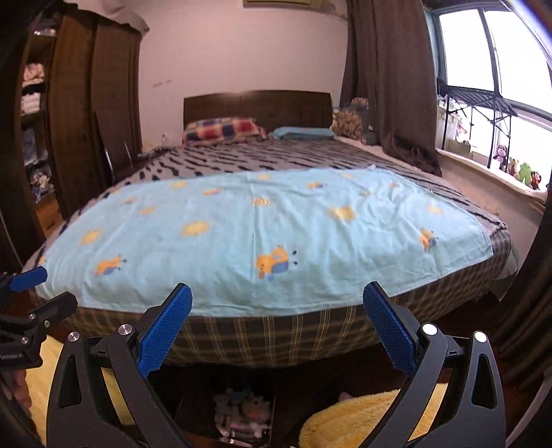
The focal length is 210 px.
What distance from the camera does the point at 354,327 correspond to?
0.298m

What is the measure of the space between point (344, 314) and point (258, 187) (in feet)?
1.315

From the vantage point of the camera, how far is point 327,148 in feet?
4.434

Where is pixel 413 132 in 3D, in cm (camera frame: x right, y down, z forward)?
(87.6, -60.1, 104.1)

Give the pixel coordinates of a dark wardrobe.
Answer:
[79, 121]

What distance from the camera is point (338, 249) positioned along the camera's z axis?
31.2 centimetres

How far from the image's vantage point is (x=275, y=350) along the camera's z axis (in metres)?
0.302

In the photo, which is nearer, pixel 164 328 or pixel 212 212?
pixel 164 328

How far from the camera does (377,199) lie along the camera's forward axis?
48.5 cm

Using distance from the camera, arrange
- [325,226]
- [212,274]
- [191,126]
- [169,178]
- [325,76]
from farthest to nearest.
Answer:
[325,76] → [191,126] → [169,178] → [325,226] → [212,274]

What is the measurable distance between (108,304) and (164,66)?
2357 millimetres

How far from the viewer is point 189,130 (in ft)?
4.956

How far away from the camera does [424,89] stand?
2.761ft

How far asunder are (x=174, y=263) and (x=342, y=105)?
2.245 m

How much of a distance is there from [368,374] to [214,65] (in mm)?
2495

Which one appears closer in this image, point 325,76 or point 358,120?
point 358,120

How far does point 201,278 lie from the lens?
27.6cm

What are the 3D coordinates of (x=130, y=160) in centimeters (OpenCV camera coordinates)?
(-135.5, -62.7, 158.6)
